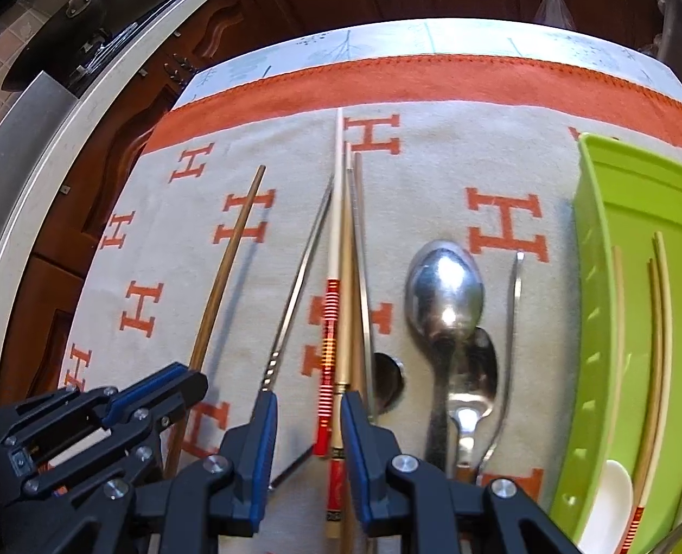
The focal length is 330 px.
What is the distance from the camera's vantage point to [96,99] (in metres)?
0.331

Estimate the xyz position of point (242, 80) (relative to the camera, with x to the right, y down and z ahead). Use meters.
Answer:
(-0.111, -0.242, 0.339)

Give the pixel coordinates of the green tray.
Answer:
(594, 266)

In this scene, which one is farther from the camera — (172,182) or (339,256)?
(172,182)

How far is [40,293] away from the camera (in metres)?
0.293

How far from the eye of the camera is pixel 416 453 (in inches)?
5.36

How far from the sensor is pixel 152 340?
0.214m

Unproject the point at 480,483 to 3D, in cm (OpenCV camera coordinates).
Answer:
(6.7, 9.2, 12.1)

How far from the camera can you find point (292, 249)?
204 millimetres

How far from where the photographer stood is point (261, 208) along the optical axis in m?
0.227

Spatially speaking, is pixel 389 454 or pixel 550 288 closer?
pixel 389 454

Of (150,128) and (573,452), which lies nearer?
(573,452)

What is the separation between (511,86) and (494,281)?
175 mm

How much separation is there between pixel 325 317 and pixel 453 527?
0.126m

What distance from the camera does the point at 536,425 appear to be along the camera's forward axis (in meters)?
0.125

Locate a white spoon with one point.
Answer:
[605,505]

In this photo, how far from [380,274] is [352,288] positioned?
1.8 cm

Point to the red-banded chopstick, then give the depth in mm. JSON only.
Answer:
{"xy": [331, 320], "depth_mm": 167}

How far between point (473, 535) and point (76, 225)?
1.647ft

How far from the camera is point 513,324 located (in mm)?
147
